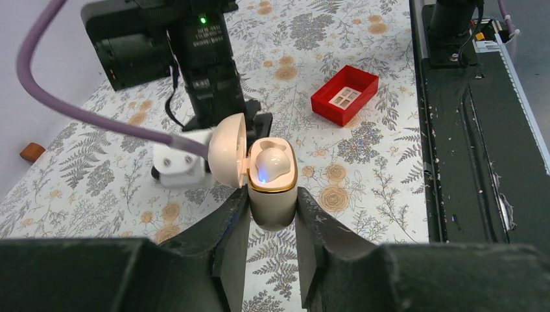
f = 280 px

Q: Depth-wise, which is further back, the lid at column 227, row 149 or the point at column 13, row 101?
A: point at column 13, row 101
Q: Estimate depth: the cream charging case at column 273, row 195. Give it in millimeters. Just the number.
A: 115
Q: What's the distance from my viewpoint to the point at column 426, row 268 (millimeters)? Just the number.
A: 32
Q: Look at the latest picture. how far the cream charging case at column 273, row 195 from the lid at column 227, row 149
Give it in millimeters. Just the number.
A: 26
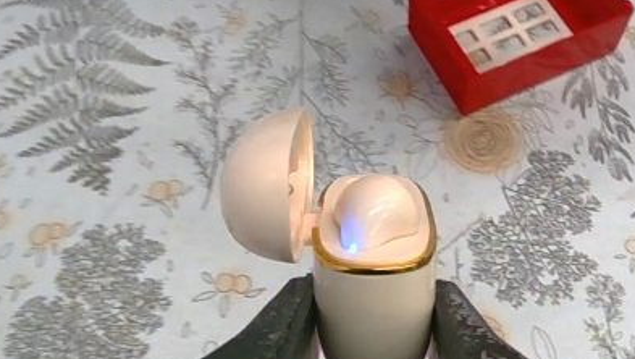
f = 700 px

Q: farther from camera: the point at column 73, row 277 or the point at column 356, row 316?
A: point at column 73, row 277
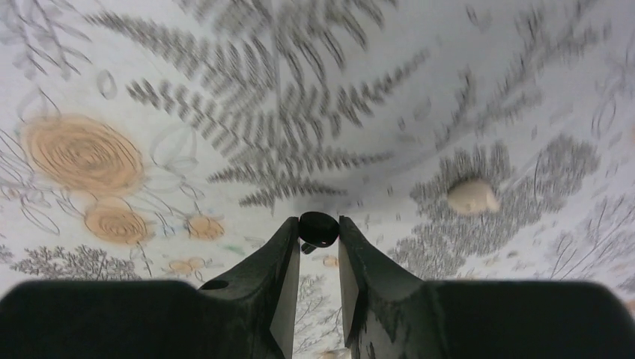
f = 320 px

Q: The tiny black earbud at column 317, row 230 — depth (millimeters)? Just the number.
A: 145
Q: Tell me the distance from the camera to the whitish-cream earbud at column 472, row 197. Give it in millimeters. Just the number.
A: 147
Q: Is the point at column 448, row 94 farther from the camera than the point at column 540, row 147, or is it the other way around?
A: point at column 540, row 147
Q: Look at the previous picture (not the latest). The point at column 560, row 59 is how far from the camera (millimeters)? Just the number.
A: 348
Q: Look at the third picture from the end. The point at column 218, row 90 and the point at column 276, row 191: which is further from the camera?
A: point at column 218, row 90
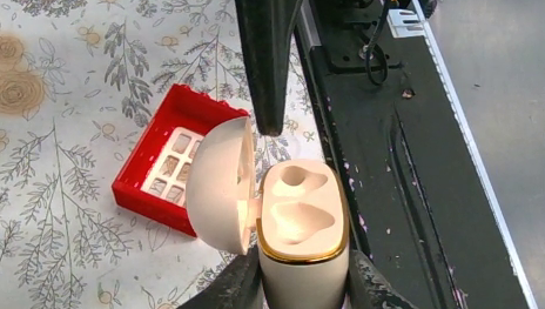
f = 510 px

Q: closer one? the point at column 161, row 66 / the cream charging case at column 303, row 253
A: cream charging case at column 303, row 253
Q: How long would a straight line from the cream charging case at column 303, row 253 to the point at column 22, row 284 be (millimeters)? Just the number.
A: 292
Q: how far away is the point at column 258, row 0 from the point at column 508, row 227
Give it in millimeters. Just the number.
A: 373
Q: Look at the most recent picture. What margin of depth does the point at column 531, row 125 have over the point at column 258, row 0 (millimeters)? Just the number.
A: 356
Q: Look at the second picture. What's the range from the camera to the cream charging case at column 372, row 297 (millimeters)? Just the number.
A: 115
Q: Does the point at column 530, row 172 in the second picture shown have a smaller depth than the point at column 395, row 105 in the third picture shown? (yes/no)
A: No
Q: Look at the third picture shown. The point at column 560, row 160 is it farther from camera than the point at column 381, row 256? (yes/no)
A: Yes
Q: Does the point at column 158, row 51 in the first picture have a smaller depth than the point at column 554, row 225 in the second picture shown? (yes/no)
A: Yes
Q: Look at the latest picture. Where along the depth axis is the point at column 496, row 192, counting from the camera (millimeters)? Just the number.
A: 428
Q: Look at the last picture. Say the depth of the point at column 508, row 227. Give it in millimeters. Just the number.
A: 412
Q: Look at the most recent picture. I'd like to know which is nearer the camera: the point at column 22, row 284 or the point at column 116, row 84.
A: point at column 22, row 284
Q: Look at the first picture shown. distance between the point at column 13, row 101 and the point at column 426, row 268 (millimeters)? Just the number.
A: 730
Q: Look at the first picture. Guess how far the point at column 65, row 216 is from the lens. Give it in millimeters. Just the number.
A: 452
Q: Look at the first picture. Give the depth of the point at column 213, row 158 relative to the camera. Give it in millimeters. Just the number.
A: 113
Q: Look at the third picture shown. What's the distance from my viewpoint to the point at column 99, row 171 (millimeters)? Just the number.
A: 128
